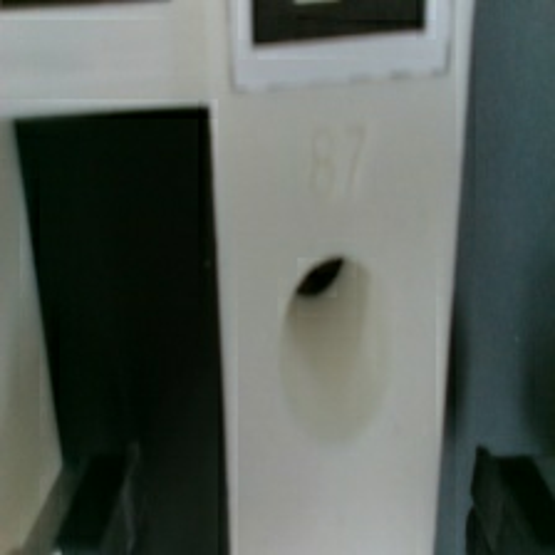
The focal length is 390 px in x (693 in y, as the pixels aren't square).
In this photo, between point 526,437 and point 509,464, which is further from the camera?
point 526,437

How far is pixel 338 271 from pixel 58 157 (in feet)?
0.183

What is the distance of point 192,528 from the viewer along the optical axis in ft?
0.309

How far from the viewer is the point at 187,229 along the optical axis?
0.080 meters

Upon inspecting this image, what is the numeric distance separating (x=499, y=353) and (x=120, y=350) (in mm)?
85

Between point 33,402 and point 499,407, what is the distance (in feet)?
0.341

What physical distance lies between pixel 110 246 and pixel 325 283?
44 mm

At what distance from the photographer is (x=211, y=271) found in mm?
82

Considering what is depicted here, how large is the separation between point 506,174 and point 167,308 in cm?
7.3

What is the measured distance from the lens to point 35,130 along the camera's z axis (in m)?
0.074

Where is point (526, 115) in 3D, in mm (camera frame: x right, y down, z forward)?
(50, -18, 80)

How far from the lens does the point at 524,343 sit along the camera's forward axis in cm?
9.0

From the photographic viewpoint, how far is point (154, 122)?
7.5cm

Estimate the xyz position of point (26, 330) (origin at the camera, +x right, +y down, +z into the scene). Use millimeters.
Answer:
(-52, 7, 80)

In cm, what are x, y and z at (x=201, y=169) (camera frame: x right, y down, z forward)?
(-1.6, -1.2, 7.7)

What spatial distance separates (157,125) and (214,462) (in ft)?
0.146

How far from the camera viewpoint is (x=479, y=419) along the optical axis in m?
0.093

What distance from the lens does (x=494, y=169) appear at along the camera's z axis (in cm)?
8.2

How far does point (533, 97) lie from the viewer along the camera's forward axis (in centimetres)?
7.9
